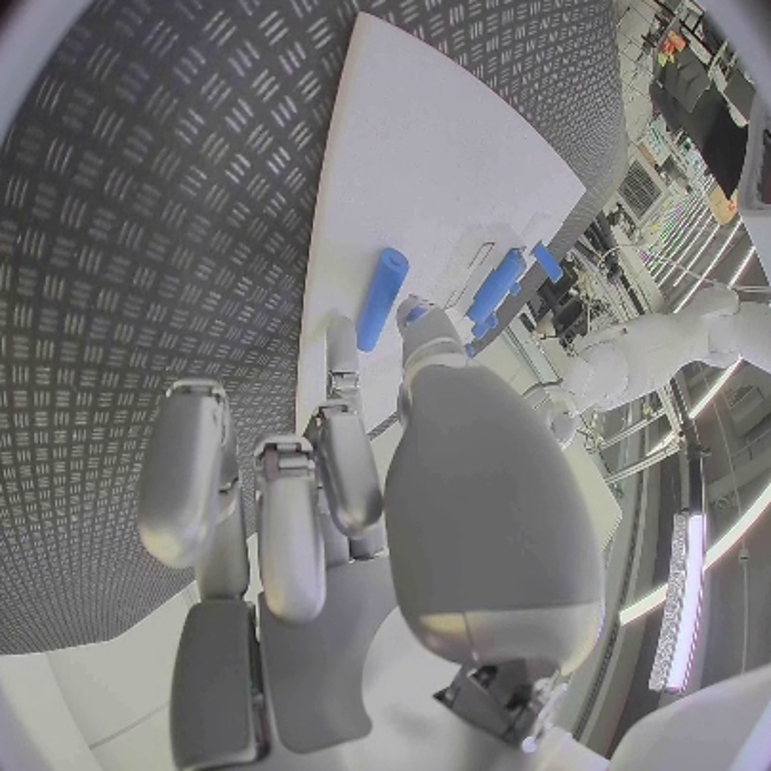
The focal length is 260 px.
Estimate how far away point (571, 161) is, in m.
0.164
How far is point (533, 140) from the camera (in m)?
0.114
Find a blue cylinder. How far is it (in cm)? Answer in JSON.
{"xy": [390, 271], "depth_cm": 10.8}
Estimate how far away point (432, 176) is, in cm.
9.6
